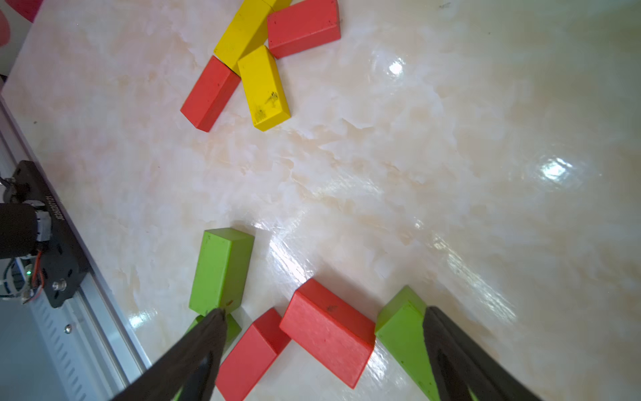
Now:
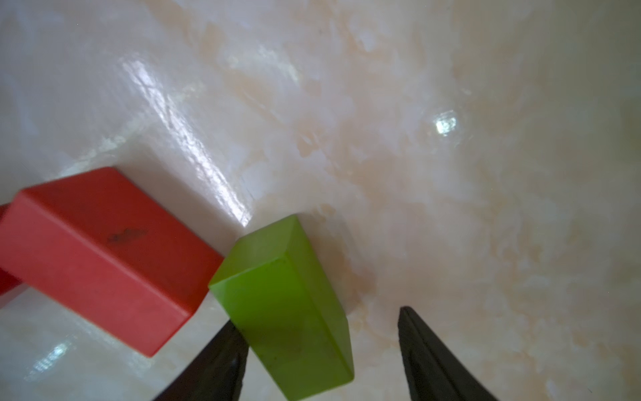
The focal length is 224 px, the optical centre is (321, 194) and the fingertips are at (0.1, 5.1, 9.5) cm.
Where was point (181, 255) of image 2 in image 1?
[355, 320]
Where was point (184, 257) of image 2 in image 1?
[356, 321]
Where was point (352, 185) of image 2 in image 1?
[442, 254]
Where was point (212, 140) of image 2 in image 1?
[355, 251]
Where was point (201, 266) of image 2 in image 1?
[365, 326]
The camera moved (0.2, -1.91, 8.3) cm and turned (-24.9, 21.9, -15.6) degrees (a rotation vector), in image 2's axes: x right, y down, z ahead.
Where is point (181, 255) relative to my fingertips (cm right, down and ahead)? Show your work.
Same point in image 1: (355, 320)
Lens distortion: small
Corrected for the turn = (355, 320) rotated by (24.9, -21.9, 15.6) degrees = (249, 207)
Disparity in x = 249 − 181 = 68 px
Pixels from centre = 249 − 321 = -72 px
Depth = (focal length × move right − pixels from centre × move ahead) ÷ disparity = (224 × 0.2 − (-72) × 8.3) ÷ 68 = (44.8 − (-597.6)) ÷ 68 = 642.4 ÷ 68 = 9.4 cm
Right of the camera ≈ -5.9 cm
Down from the camera ≈ 2.4 cm
From the fingertips = (right, down, depth) − fingertips = (-5.9, 2.4, 9.4) − (0.1, 5.1, 9.5) = (-6.0, -2.7, -0.1) cm
Would the fingertips close on that exact spot? no
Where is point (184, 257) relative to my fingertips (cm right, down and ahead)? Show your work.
Same point in image 1: (356, 321)
Lens distortion: small
Corrected for the turn = (356, 321) rotated by (24.9, -21.9, 15.6) degrees = (250, 207)
Disparity in x = 250 − 184 = 66 px
Pixels from centre = 250 − 321 = -71 px
Depth = (focal length × move right − pixels from centre × move ahead) ÷ disparity = (224 × 0.2 − (-71) × 8.3) ÷ 66 = (44.8 − (-589.3)) ÷ 66 = 634.1 ÷ 66 = 9.6 cm
Right of the camera ≈ -5.9 cm
Down from the camera ≈ 2.5 cm
From the fingertips = (right, down, depth) − fingertips = (-5.9, 2.5, 9.6) − (0.1, 5.1, 9.5) = (-6.0, -2.6, 0.1) cm
Would the fingertips close on that exact spot? no
